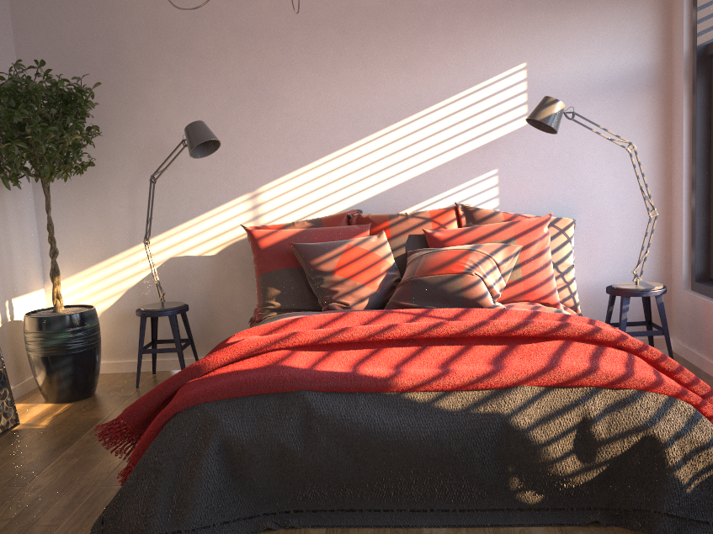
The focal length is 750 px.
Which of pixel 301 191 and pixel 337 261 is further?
pixel 301 191

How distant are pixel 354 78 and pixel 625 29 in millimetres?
1676

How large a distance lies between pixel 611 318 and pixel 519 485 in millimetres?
2519

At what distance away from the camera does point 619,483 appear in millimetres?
2578

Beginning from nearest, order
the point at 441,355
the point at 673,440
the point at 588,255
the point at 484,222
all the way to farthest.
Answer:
the point at 673,440 < the point at 441,355 < the point at 484,222 < the point at 588,255

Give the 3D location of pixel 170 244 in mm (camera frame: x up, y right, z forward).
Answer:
(152, -1248, 4973)

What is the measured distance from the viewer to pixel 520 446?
260 cm

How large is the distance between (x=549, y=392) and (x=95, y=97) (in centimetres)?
361

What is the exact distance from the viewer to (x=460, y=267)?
3.86 m

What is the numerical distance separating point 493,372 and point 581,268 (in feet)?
7.73

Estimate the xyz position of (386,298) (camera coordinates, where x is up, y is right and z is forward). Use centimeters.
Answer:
(-18, 16, 407)

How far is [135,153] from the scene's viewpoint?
4908mm

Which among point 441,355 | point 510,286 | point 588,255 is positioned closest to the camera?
point 441,355

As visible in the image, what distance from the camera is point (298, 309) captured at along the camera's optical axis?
415 centimetres

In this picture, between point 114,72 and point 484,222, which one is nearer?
point 484,222

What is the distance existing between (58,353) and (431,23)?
9.92ft

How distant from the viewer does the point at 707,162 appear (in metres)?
4.48

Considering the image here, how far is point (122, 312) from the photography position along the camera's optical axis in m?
5.05

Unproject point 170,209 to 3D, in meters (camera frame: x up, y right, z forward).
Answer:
(0.38, -1.24, 4.94)

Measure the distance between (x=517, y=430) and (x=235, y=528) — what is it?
1053 mm

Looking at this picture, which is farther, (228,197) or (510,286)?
(228,197)

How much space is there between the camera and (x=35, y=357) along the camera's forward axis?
4.33 m

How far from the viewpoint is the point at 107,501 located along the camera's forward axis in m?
2.96
